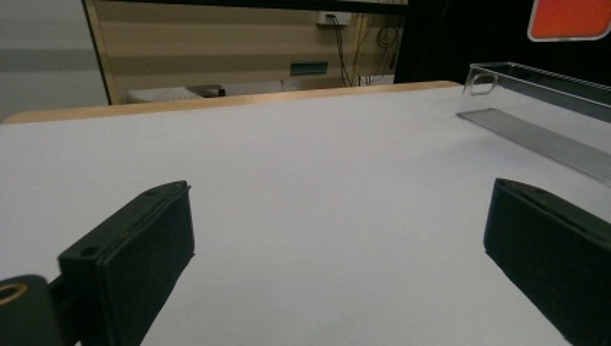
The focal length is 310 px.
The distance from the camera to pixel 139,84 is 50.6 inches.
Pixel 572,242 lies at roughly 2.7 inches from the camera.
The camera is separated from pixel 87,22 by 43.1 inches.
